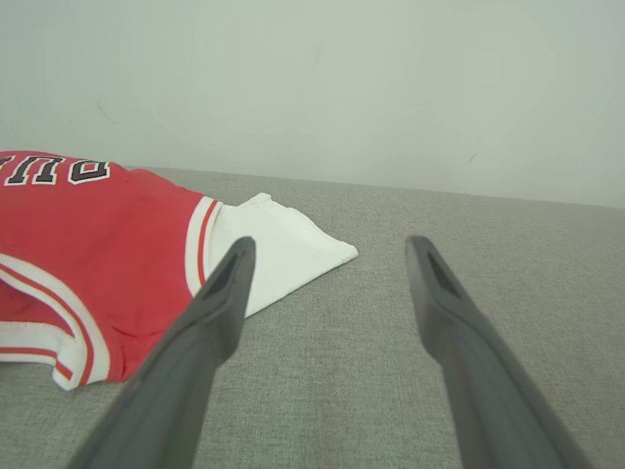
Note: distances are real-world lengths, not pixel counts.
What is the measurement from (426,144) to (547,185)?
236mm

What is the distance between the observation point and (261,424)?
0.629 feet

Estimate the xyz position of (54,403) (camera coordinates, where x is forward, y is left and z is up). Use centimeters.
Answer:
(19.3, 13.7, -8.9)

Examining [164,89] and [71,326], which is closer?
[71,326]

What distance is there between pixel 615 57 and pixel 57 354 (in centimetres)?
76.2

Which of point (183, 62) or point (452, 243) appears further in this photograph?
point (183, 62)

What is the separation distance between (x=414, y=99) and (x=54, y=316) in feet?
1.74

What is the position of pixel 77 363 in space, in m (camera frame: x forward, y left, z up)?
(0.192, 0.122, -0.067)

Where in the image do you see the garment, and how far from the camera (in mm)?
[27, 252], 217 mm

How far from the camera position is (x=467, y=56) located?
531 mm

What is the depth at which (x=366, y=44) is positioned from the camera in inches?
20.81

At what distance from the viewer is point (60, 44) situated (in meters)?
0.53

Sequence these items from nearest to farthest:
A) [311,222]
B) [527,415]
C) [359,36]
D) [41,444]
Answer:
[527,415] < [41,444] < [311,222] < [359,36]

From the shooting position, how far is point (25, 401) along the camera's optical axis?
0.19 m

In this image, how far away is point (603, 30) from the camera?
20.03 inches

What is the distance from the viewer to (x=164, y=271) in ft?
0.84

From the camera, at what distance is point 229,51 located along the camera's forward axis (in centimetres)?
53.6

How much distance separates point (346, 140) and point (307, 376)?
0.45m
